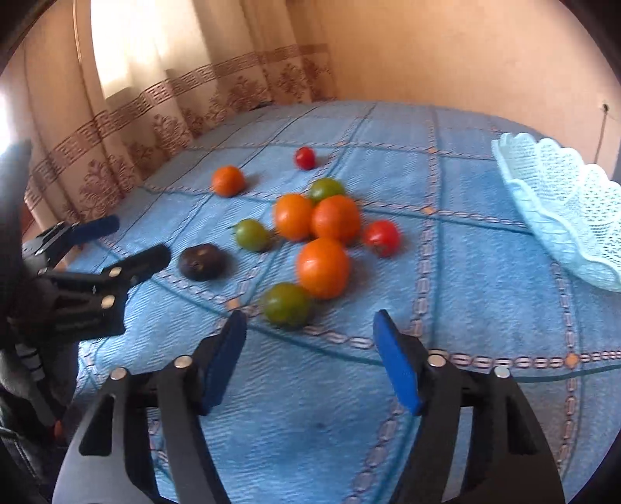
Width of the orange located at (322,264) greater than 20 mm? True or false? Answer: true
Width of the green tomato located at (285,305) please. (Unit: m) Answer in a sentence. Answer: The width across the green tomato located at (285,305) works out to 0.031 m.
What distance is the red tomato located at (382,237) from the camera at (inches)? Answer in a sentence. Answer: The range from the camera to the red tomato located at (382,237) is 6.5 in.
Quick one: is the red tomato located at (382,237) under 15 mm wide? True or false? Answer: false
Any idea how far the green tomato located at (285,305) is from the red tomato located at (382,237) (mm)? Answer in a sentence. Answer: The 3D distance between the green tomato located at (285,305) and the red tomato located at (382,237) comes to 83 mm.
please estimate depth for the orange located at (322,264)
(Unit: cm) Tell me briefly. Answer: The orange located at (322,264) sits 14.4 cm from the camera.
